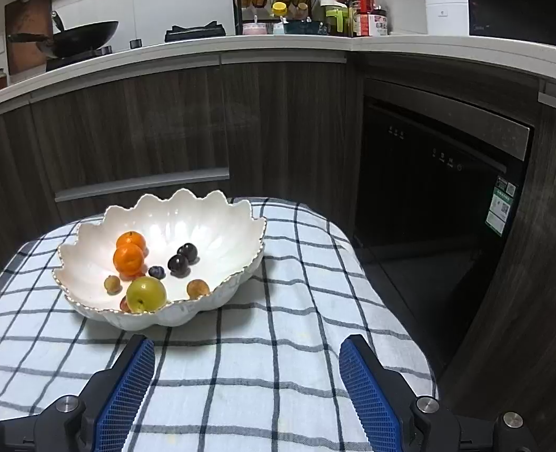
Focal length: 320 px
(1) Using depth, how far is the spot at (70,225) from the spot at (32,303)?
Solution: 23.8 centimetres
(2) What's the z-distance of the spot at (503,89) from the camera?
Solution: 36.2 centimetres
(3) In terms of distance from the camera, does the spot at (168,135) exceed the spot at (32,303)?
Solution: yes
